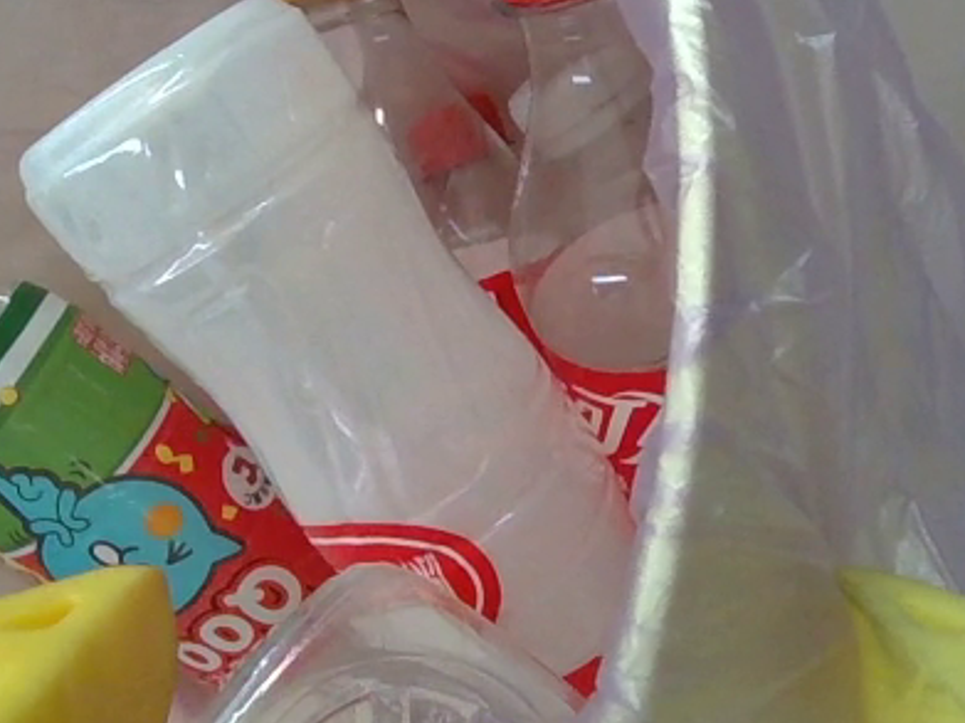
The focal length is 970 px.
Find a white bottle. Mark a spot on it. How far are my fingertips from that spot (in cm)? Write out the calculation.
Where the fingertips would meet: at (488, 615), depth ≈ 9.4 cm
White bottle: at (223, 188), depth ≈ 15.1 cm
Forward = object depth - fingertip depth = 15.1 - 9.4 = 5.7 cm
Right of the fingertips ≈ -4.0 cm
Down from the fingertips ≈ -4.6 cm
Total distance = √(forward² + right² + down²) = √(5.7² + (-4.0)² + (-4.6)²) = 8.3 cm
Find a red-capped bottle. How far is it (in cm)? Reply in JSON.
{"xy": [591, 225], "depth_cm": 17.9}
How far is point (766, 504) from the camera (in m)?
0.076
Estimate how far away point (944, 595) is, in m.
0.082
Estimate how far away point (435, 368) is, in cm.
16.3
